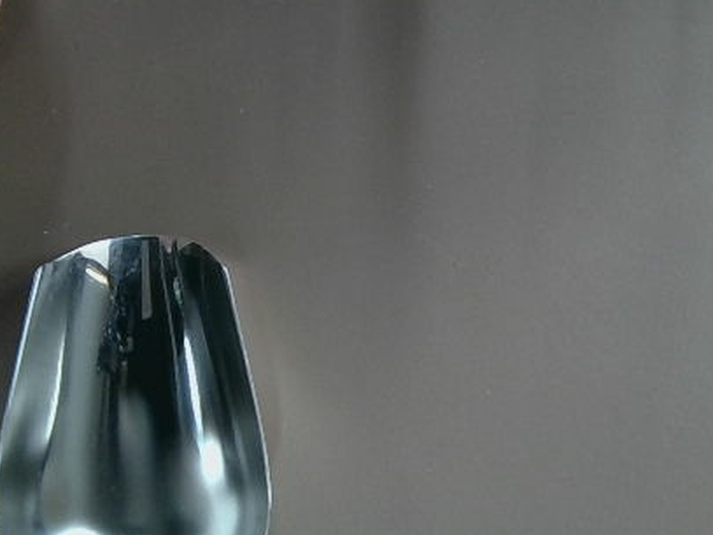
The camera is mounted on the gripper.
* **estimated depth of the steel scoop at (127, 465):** 12 inches.
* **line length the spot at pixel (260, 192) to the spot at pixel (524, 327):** 5 inches.
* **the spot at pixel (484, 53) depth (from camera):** 13 inches.
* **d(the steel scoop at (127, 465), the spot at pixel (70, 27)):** 7 inches.
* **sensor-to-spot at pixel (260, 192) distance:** 13 inches.
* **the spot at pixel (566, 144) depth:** 13 inches.
